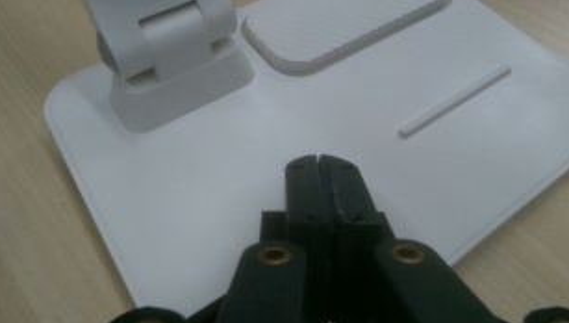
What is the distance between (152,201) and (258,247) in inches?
2.14

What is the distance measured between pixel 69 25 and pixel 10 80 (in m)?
0.04

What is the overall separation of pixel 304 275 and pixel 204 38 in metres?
0.08

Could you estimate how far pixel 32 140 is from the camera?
145 millimetres

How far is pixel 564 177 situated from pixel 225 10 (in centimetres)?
12.8

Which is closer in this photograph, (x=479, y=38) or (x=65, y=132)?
(x=65, y=132)

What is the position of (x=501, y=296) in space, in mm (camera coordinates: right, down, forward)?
(63, 39, 117)

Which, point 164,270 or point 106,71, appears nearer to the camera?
point 164,270

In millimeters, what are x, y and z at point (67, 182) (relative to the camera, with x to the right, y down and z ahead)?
(-73, 7, 135)

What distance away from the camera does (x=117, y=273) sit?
0.387ft

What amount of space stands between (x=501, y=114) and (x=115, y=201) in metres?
0.13

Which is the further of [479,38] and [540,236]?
[479,38]

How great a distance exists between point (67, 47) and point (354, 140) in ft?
0.43

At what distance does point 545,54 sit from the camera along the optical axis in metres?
0.15

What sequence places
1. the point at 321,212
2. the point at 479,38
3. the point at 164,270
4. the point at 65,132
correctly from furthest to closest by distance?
1. the point at 479,38
2. the point at 65,132
3. the point at 164,270
4. the point at 321,212

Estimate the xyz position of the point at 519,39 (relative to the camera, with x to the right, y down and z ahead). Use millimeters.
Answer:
(92, -47, 157)

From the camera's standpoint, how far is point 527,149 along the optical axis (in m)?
0.13

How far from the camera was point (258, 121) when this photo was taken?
130mm

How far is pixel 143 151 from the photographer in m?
0.12

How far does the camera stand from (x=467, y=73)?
14.6 cm

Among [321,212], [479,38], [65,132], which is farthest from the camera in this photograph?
[479,38]

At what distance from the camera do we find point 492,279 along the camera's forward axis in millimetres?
120

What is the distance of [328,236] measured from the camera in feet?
0.25
